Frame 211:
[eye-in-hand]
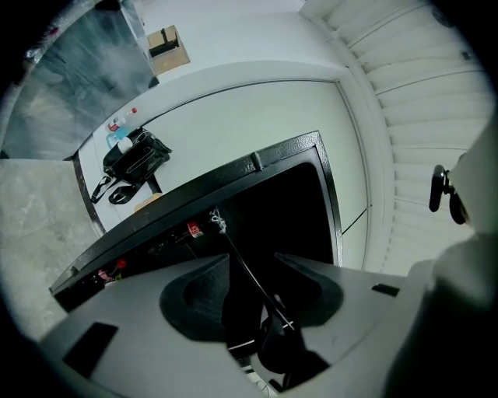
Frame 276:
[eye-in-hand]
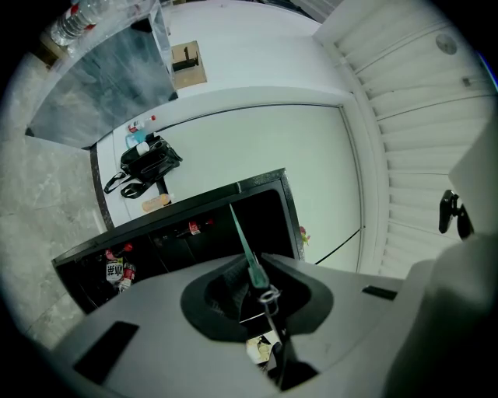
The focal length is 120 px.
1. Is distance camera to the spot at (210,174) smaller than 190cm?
Yes
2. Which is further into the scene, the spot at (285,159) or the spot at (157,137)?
The spot at (285,159)
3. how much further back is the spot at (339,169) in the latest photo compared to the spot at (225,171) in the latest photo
About 29.3cm
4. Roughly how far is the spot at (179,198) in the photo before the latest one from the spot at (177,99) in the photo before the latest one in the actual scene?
About 89.8cm
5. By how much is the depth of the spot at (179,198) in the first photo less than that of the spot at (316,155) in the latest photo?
92.6cm
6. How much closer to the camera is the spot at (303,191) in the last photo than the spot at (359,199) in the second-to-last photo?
18.3cm
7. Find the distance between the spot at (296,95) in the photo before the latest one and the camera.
About 80.5cm
